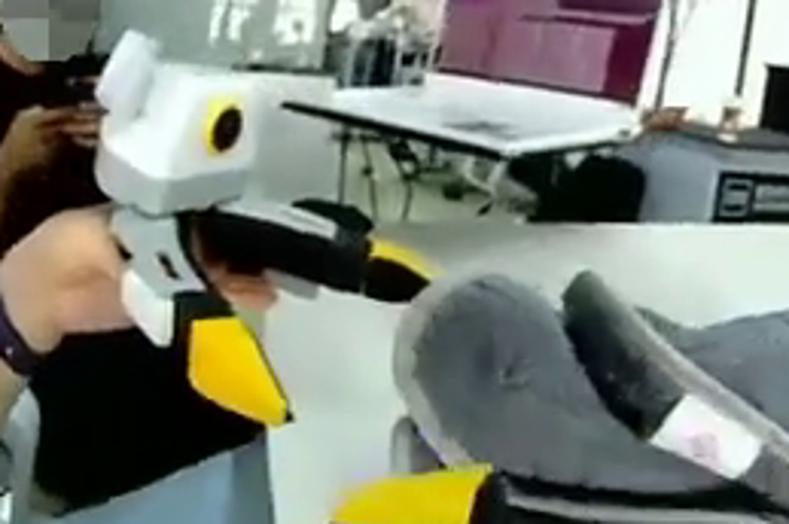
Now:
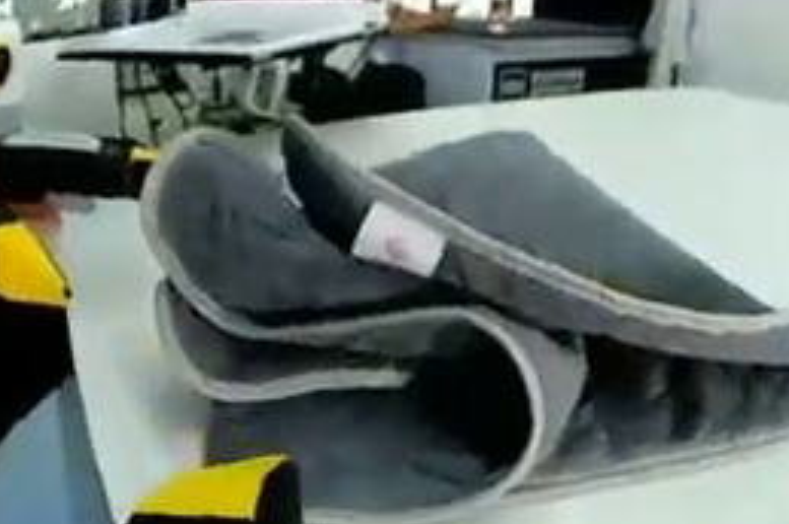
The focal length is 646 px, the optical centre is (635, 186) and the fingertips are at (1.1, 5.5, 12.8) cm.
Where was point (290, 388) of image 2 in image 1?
out of view
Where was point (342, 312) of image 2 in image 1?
[622, 497]
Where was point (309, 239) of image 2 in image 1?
[596, 415]
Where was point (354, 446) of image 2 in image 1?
out of view
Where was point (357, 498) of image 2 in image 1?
out of view
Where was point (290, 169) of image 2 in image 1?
[575, 328]
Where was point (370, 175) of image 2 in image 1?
[680, 360]
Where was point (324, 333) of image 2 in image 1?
[595, 514]
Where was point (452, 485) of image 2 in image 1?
out of view
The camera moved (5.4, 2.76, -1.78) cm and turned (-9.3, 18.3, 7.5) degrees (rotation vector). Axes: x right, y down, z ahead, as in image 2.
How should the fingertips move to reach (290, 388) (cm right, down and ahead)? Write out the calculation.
Same point in image 1: out of view, so can't triangulate
Estimated depth ≈ 22.2 cm
Right of the camera ≈ -13.7 cm
Down from the camera ≈ 8.1 cm
From the fingertips = (right, down, depth) − fingertips = (-13.7, 8.1, 22.2) − (1.1, 5.5, 12.8) = (-14.8, 2.6, 9.4) cm
If I closed now, would that point be between the fingertips? no
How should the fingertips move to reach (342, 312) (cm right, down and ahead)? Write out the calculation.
Same point in image 1: (622, 497)
Lens distortion: too large to triangulate
Estimated depth ≈ 22.0 cm
Right of the camera ≈ -10.9 cm
Down from the camera ≈ 4.7 cm
From the fingertips = (right, down, depth) − fingertips = (-10.9, 4.7, 22.0) − (1.1, 5.5, 12.8) = (-12.0, -0.8, 9.2) cm
If I closed now, would that point be between the fingertips? no
